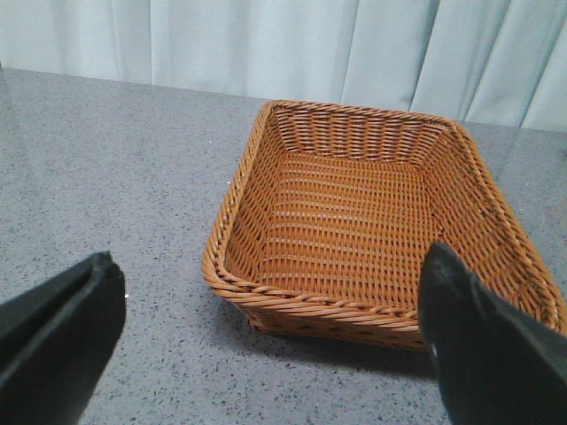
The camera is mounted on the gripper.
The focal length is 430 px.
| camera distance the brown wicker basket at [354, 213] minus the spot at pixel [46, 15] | -22.6 cm. |
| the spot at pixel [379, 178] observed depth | 51.1 cm. |
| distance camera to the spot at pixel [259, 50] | 69.2 cm. |
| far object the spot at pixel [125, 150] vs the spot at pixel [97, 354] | The spot at pixel [125, 150]. |
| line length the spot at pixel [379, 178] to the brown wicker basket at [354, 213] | 8.5 cm. |
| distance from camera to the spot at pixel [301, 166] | 52.1 cm. |
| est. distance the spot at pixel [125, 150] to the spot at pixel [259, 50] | 28.0 cm. |
